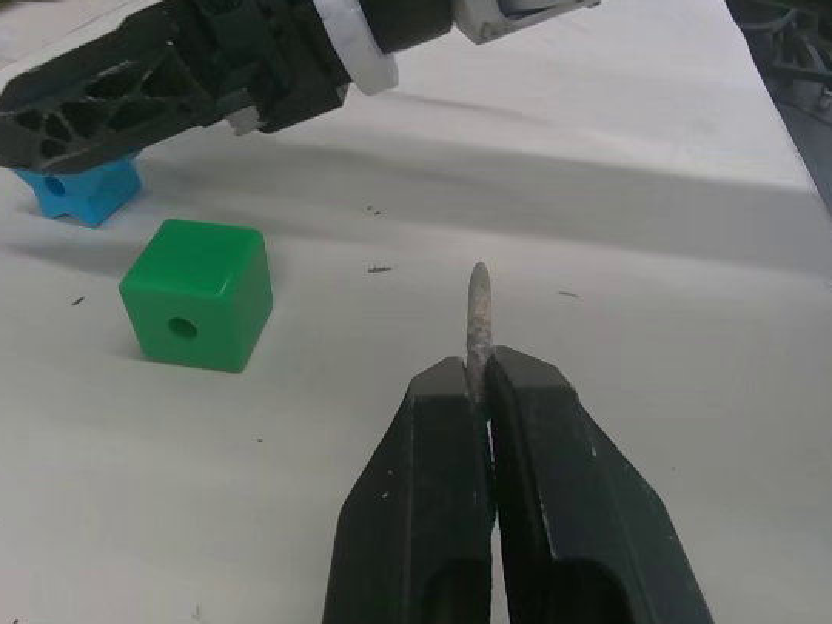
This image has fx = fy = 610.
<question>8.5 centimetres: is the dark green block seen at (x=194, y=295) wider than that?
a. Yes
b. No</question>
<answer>b. No</answer>
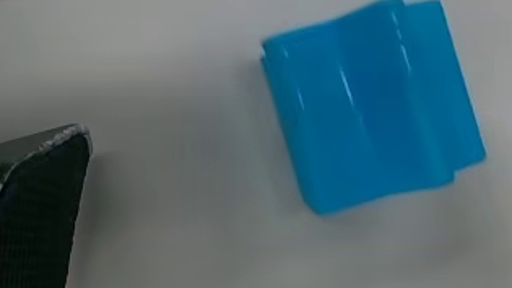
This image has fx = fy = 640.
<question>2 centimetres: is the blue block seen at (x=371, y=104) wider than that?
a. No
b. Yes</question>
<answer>b. Yes</answer>
